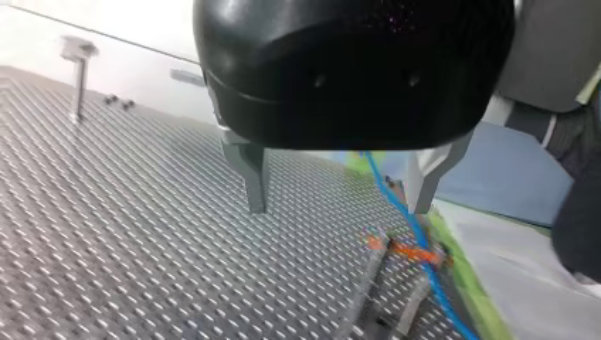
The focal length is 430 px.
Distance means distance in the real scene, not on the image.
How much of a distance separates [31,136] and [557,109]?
126.0cm

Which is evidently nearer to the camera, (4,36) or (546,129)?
(4,36)

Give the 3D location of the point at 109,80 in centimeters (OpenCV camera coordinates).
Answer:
(-53.0, -28.0, 117.2)

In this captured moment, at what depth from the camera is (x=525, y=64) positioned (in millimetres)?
1207

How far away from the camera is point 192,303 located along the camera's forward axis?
35.7 centimetres

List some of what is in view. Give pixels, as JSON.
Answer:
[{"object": "blue cable", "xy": [416, 230]}]

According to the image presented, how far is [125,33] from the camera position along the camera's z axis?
114.3cm

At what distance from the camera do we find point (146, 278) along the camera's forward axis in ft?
1.205

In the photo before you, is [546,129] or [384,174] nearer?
[384,174]

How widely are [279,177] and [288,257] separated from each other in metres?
0.229

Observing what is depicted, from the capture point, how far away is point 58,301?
1.036 ft

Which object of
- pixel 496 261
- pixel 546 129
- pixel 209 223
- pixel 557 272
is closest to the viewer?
pixel 209 223

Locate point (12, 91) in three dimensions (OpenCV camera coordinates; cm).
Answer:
(-44.6, -14.0, 65.5)

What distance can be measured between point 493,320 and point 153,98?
102.3 cm

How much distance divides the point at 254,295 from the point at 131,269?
10.9 cm

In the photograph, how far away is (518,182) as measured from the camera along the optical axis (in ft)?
3.385

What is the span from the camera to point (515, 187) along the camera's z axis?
3.288 feet

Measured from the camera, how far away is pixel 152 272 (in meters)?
0.376
